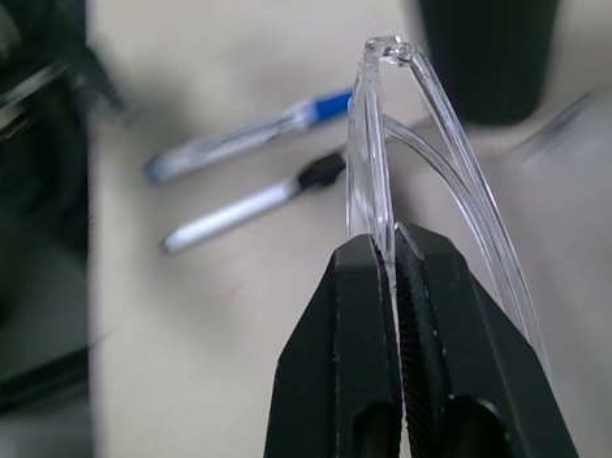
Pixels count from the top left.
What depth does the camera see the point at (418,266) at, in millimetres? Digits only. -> 78
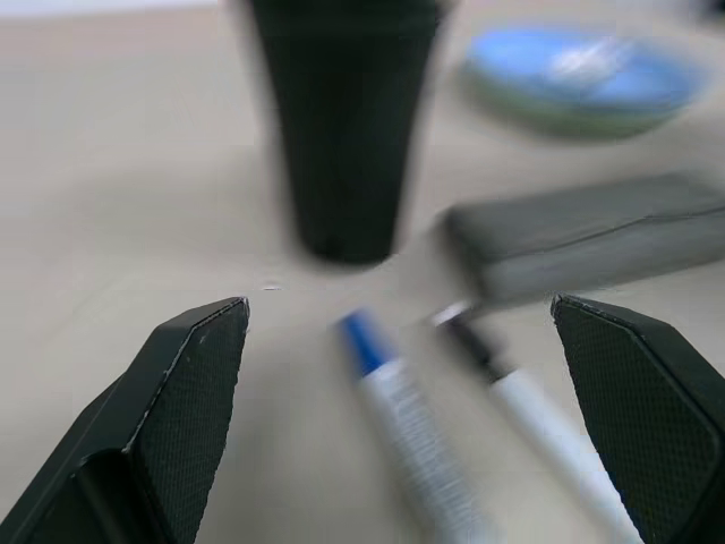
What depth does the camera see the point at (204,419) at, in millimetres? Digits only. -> 75
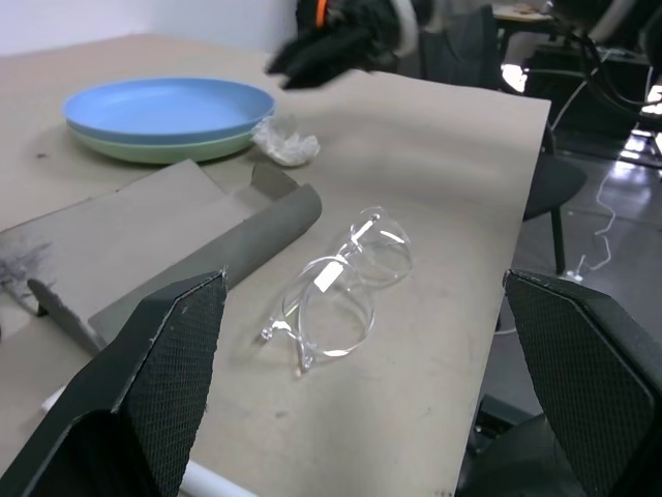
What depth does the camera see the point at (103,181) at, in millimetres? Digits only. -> 334
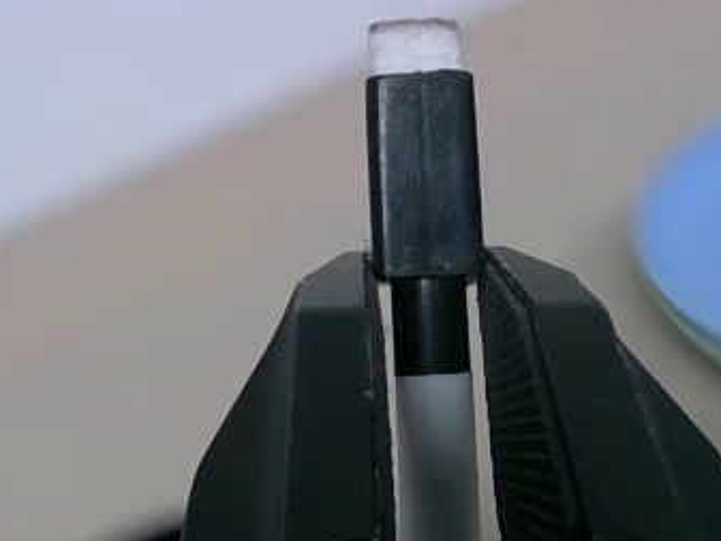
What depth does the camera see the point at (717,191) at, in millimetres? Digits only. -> 375
